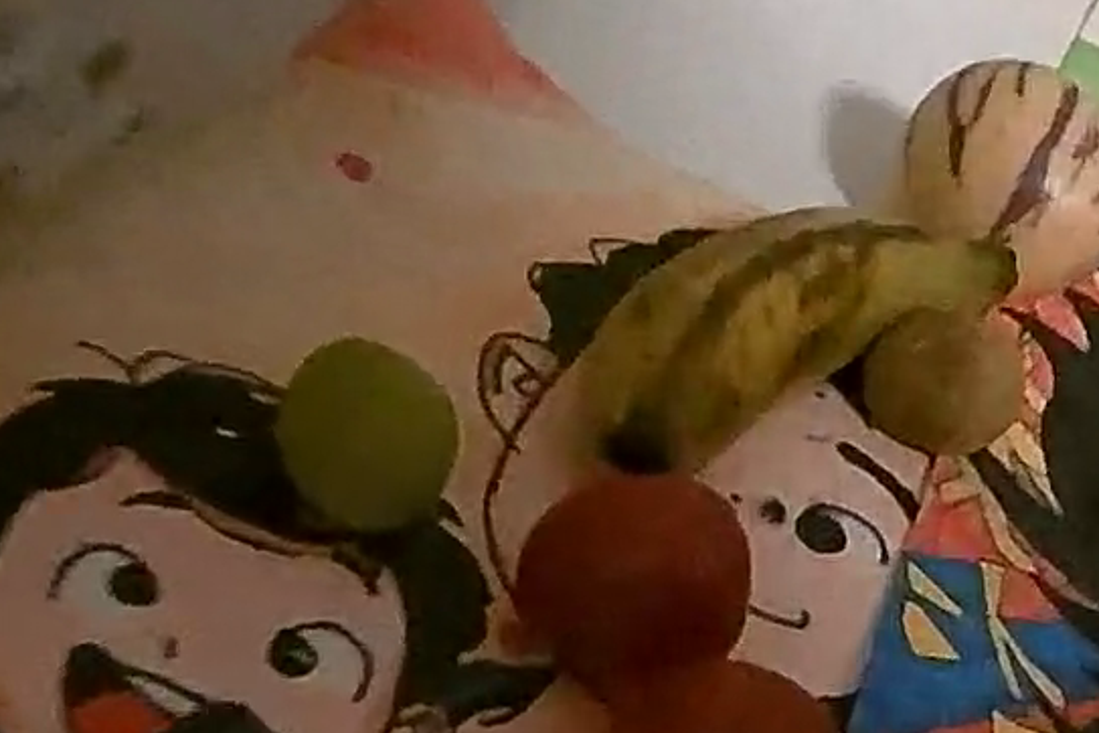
Does nudging the green fruit located at column 371, row 426 toward the right edge of the picture mean closing in on the spotted banana sideways?
Answer: Yes
To shove the spotted banana toward the middle of the image, which side of it do you press on, right or left?
Answer: Right
